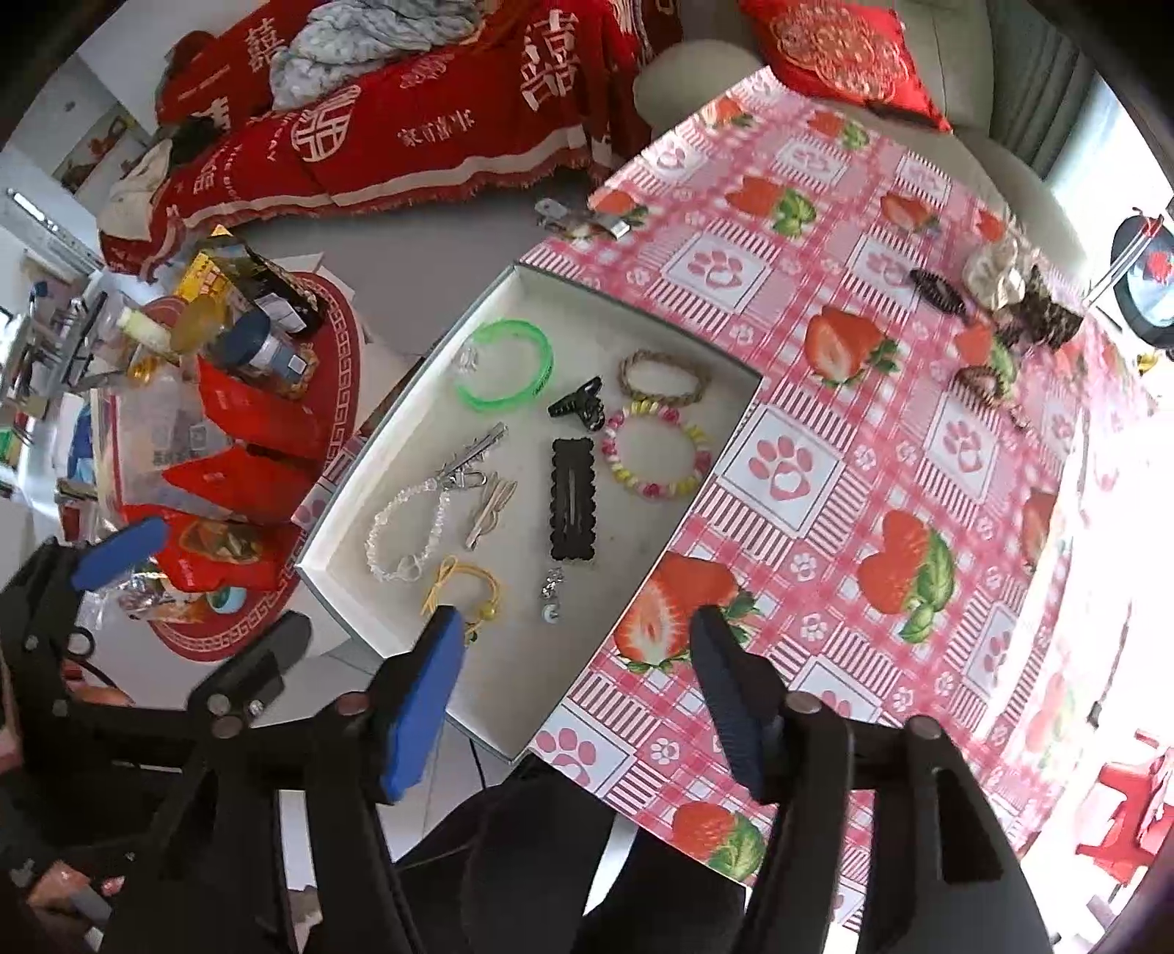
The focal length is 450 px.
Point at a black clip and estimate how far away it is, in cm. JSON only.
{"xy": [580, 402], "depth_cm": 29.6}
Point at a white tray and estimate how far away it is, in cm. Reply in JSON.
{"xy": [523, 660], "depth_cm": 27.8}
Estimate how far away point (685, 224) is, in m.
0.345
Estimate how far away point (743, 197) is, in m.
0.344
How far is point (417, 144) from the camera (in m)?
0.835
